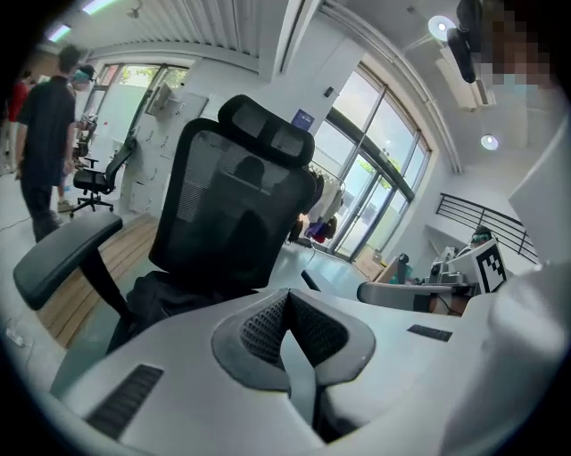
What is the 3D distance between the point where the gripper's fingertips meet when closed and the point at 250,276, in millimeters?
479

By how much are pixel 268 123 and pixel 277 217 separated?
1.202 feet

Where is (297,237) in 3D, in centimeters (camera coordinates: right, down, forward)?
(21.4, 26.4, 250.3)

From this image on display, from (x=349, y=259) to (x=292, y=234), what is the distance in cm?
207.8

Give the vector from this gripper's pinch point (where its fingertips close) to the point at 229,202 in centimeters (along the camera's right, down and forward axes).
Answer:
(-20.2, -12.5, 33.0)

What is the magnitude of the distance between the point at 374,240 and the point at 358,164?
6.983 ft

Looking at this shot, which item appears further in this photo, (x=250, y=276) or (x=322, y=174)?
(x=322, y=174)

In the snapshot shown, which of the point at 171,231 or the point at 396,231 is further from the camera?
the point at 396,231

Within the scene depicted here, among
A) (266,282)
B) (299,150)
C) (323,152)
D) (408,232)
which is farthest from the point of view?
(408,232)

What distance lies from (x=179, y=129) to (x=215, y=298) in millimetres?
2012

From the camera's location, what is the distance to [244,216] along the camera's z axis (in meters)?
0.47

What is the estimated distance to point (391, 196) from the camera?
2987 mm

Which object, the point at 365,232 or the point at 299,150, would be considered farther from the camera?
the point at 365,232

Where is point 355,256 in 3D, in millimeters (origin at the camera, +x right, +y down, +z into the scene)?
(1901, 901, 3399)

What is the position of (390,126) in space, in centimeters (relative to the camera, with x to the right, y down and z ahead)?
(249.3, -233.8, 231.4)

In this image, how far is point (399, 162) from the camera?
8.836 feet

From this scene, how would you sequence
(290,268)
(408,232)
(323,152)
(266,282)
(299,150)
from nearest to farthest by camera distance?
(299,150) < (266,282) < (290,268) < (323,152) < (408,232)

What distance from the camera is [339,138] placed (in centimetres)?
233.8

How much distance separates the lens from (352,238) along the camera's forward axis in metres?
3.24

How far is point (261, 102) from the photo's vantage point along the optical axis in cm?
162.1

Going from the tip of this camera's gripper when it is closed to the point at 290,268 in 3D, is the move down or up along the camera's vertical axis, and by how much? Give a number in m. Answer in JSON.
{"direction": "down", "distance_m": 0.656}

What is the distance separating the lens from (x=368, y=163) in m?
2.64

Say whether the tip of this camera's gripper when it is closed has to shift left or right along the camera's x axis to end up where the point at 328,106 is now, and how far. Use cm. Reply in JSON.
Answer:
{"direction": "right", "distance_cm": 72.0}

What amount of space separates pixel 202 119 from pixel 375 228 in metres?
3.93

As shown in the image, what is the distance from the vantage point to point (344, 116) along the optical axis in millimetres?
2119

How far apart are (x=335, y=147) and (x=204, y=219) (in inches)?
109.26

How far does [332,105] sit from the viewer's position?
71.44 inches
